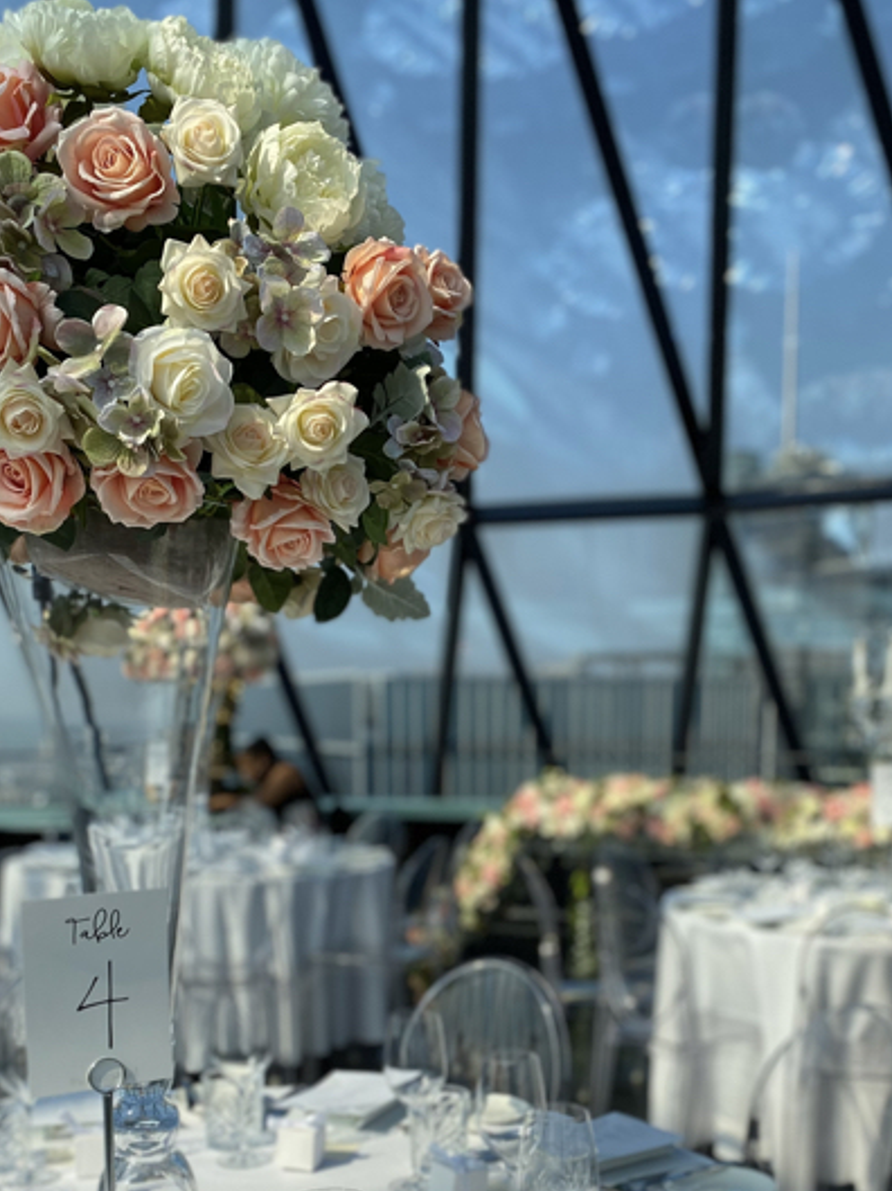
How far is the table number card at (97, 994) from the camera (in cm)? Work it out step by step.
Edge pixels: (80, 895), (80, 1091)
Real size ≈ 20.4 cm
Size in pixels = 1091 − 895 = 196 px
Focal length ≈ 1400 px
Depth = focal length × real size / size in pixels = 1400 × 20.4 / 196 = 145.7 cm
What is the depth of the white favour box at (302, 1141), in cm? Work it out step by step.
Edge pixels: (299, 1111), (299, 1171)
Real size ≈ 8.9 cm
Size in pixels = 1171 − 1111 = 60 px
Depth = focal length × real size / size in pixels = 1400 × 8.9 / 60 = 207.7 cm
